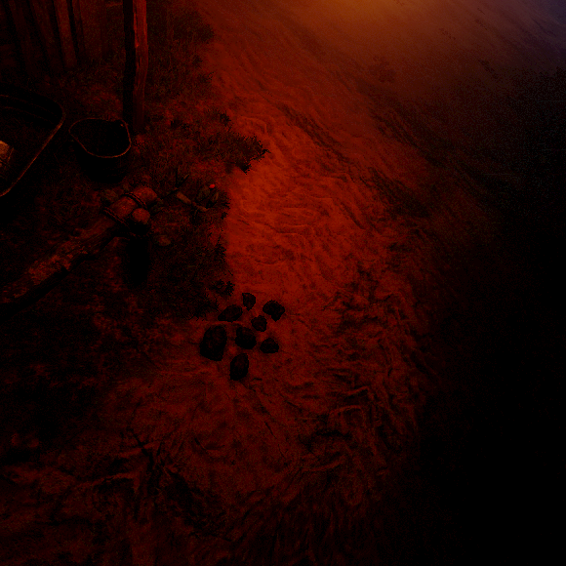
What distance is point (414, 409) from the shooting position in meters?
3.23

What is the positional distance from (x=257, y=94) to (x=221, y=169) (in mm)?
1816

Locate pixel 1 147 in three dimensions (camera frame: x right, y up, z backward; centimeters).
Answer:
(-220, 106, -243)

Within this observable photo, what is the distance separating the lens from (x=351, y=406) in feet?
9.70

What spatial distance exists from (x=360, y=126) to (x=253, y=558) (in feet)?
19.7

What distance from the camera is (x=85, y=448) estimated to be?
2097mm

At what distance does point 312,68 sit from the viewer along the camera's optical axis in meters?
5.90

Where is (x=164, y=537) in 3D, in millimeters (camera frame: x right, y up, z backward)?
(-786, -1687, -2049)

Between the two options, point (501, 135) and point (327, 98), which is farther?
point (501, 135)

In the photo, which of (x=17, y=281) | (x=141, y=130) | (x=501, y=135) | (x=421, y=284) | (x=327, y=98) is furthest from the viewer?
(x=501, y=135)

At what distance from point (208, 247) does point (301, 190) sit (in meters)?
1.61

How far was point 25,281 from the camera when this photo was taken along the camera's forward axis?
1.61m

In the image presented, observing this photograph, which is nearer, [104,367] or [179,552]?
[179,552]

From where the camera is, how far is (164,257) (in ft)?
9.43

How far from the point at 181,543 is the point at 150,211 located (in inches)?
102

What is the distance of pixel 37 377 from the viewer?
2162mm

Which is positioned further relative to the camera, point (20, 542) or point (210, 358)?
point (210, 358)

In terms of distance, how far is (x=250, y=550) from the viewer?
219cm

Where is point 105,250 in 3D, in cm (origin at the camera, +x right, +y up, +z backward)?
(-157, 29, -276)

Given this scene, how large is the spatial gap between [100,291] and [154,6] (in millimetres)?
4315

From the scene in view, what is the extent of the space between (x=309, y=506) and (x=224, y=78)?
5389 millimetres

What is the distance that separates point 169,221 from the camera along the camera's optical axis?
3.17 m

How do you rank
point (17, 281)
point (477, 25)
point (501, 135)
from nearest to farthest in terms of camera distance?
1. point (17, 281)
2. point (501, 135)
3. point (477, 25)
